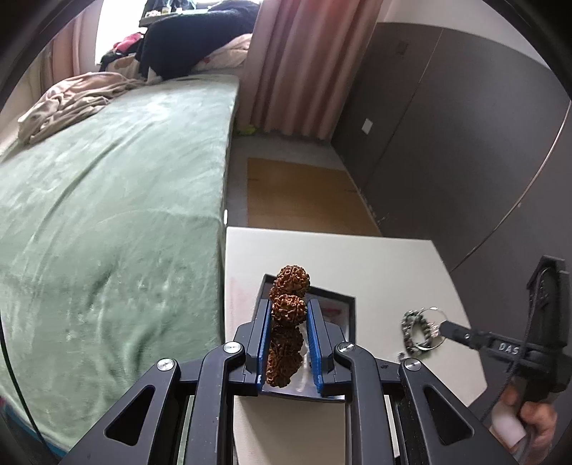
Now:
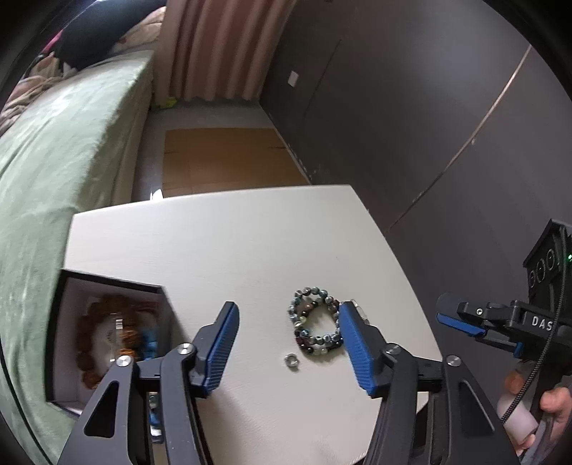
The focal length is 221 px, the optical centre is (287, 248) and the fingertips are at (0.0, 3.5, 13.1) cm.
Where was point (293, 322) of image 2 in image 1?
[404, 332]
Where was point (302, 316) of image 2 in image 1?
[408, 328]
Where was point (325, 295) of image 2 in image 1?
[422, 316]
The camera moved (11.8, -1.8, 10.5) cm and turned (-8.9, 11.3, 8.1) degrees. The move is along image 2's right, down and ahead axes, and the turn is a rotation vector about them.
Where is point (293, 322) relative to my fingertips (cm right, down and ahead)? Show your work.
Match in image 1: (404, 332)
Lens distortion: too large to triangulate
Depth by eye: about 21.1 cm
Right of the camera: about 0.6 cm
Down from the camera: about 7.3 cm
Offset = (right, down, depth) - fingertips = (0.6, 7.3, 21.1) - (0.0, 3.5, 13.1) = (0.6, 3.8, 8.0) cm
If I closed now, would that point be between the fingertips? no
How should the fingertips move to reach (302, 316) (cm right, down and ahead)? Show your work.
Match in image 1: (408, 328)
Lens distortion: too large to triangulate
Depth by eye: about 21.8 cm
Right of the camera: about 1.5 cm
Down from the camera: about 6.9 cm
Offset = (right, down, depth) - fingertips = (1.5, 6.9, 21.8) - (0.0, 3.5, 13.1) = (1.5, 3.4, 8.7) cm
If I closed now, would that point be between the fingertips? no
